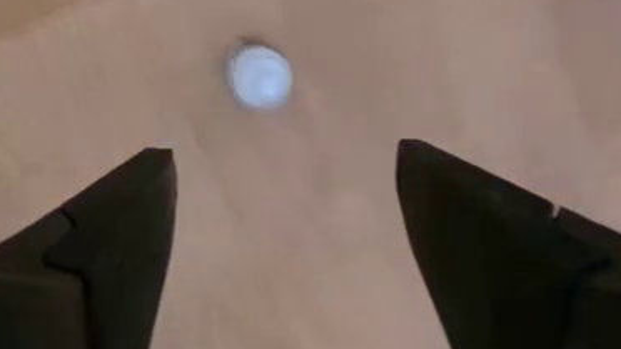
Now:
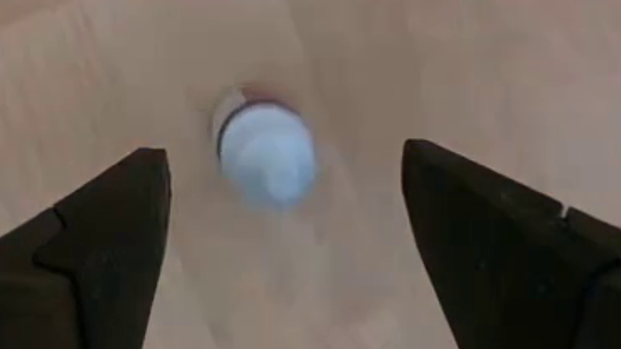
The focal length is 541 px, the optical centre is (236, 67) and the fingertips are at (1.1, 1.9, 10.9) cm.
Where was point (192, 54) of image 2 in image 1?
[204, 16]
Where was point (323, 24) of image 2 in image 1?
out of view
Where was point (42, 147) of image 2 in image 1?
[107, 88]
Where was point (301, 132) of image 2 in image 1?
[280, 61]
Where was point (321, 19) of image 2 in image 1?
out of view
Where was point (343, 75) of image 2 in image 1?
[309, 26]
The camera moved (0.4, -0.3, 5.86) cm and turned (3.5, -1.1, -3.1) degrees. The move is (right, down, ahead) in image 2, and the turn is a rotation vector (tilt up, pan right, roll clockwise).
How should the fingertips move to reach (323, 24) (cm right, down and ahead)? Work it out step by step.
Same point in image 1: out of view, so can't triangulate
Estimated depth ≈ 13.0 cm
Right of the camera = (x − centre x) × depth / focal length = (323 − 236) × 13.0 / 541 = 2.1 cm
Down from the camera = (y − centre y) × depth / focal length = (24 − 67) × 13.0 / 541 = -1.0 cm
From the fingertips = (right, down, depth) − fingertips = (2.1, -1.0, 13.0) − (1.1, 1.9, 10.9) = (1.0, -2.9, 2.1) cm
If I closed now, would that point be between the fingertips? no
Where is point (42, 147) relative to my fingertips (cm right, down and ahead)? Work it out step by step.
Same point in image 1: (107, 88)
Lens distortion: small
With the camera's turn undone = (107, 88) rotated by (-3.5, 1.1, 3.1) degrees = (116, 114)
Disparity in x = 116 − 42 = 74 px
Pixels from centre = 116 − 236 = -120 px
Depth = (focal length × move right − pixels from centre × move ahead) / disparity = (541 × 0.4 − (-120) × 5.86) / 74 = (216.4 − (-703.2)) / 74 = 919.6 / 74 = 12.4 cm
Right of the camera = (x − centre x) × depth / focal length = (42 − 236) × 12.4 / 541 = -4.4 cm
Down from the camera = (y − centre y) × depth / focal length = (147 − 67) × 12.4 / 541 = 1.8 cm
From the fingertips = (right, down, depth) − fingertips = (-4.4, 1.8, 12.4) − (1.1, 1.9, 10.9) = (-5.5, -0.1, 1.5) cm
If I closed now, would that point be between the fingertips? no
